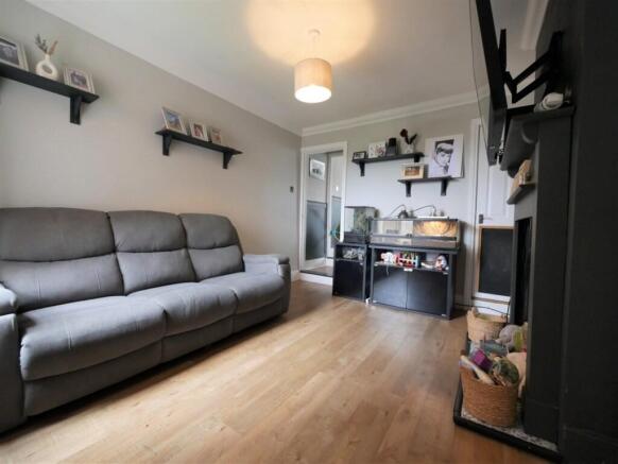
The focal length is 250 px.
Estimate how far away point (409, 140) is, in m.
3.06
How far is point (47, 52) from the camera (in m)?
1.62
